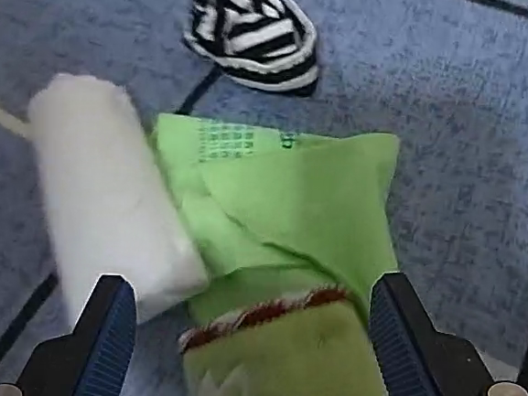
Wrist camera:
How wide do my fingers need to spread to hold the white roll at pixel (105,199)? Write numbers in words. Two inches.
